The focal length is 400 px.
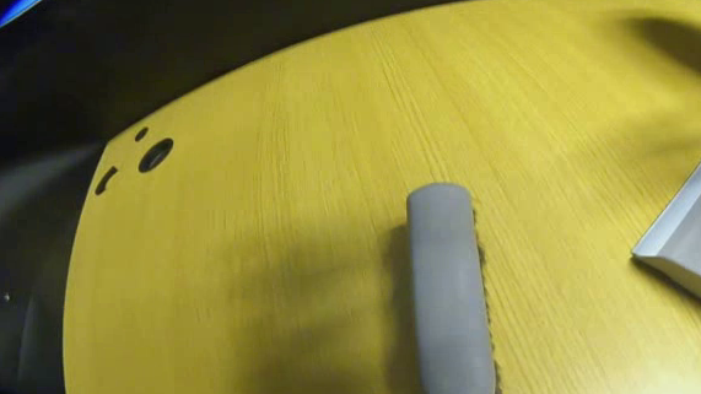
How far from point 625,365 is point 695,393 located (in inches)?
2.15

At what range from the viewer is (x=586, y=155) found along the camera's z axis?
0.27m

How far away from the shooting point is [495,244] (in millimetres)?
242

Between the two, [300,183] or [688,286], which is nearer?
[688,286]

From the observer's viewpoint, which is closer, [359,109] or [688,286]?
[688,286]

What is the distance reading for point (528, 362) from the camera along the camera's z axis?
7.41 inches

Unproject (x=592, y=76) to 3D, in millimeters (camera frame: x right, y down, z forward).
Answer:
(221, -152, 324)

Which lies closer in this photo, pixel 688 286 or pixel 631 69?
pixel 688 286

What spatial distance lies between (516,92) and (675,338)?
0.892ft

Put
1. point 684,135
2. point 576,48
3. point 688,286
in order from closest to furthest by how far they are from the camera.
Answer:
point 688,286
point 684,135
point 576,48

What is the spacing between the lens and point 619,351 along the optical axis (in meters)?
0.17

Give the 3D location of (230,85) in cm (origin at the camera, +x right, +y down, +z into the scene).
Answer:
(-16.5, -16.7, 47.9)

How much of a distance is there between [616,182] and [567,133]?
6.6cm

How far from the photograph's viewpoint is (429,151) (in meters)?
0.31

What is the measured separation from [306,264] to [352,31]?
0.35 m

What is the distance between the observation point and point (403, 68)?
0.39 m

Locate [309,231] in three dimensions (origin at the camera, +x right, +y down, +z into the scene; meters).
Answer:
(-0.031, 0.028, 0.296)

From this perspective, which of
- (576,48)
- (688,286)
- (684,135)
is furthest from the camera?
(576,48)

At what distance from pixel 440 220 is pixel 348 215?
0.11m

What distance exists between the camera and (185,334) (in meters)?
0.28

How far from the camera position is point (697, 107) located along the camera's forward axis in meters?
0.27

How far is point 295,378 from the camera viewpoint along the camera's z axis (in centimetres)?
22.9

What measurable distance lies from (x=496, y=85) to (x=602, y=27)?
0.687 feet
